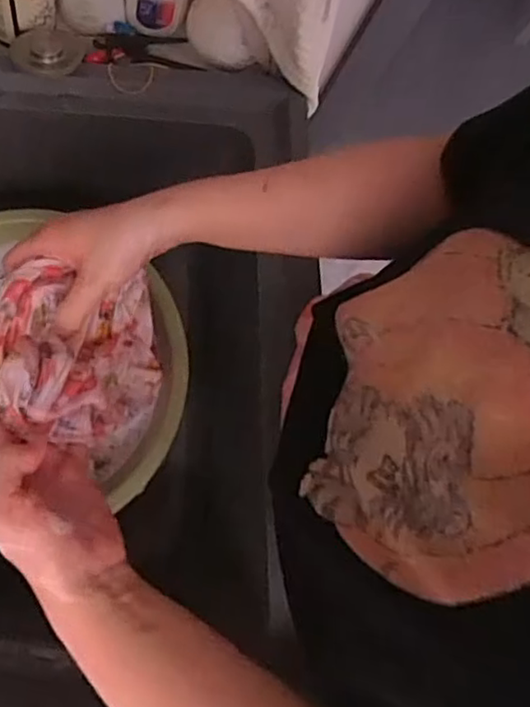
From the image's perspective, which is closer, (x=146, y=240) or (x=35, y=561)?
(x=35, y=561)

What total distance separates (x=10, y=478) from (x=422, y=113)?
1846mm

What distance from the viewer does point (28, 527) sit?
1.211 ft

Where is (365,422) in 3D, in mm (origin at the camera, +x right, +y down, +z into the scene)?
(52, 31, 404)

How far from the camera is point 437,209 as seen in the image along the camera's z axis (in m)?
0.452

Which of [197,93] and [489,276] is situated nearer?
[489,276]

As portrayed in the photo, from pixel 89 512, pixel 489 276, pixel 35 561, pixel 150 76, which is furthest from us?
pixel 150 76

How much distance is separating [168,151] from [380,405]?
1.438 ft

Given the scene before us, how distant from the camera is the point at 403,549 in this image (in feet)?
1.084

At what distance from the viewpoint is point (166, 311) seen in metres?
0.665

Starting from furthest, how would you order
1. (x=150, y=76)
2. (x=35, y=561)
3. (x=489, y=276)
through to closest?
(x=150, y=76) > (x=35, y=561) > (x=489, y=276)

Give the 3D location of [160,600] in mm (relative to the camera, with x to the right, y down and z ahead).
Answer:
(-68, 137, 412)

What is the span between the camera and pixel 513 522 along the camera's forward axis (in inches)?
11.40

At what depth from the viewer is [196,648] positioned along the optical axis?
1.309 ft

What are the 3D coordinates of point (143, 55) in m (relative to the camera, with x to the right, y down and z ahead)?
(-0.144, -0.370, 0.698)

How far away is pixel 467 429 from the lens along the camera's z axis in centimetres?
32.5

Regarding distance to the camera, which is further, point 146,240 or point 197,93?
point 197,93

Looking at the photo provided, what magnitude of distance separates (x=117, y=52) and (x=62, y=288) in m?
0.386

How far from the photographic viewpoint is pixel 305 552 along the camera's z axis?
19.71 inches

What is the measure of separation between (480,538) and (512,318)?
0.088m

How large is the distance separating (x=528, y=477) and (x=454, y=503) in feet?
0.111

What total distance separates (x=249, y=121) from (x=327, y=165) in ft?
0.891

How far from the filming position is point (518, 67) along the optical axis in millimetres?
1839
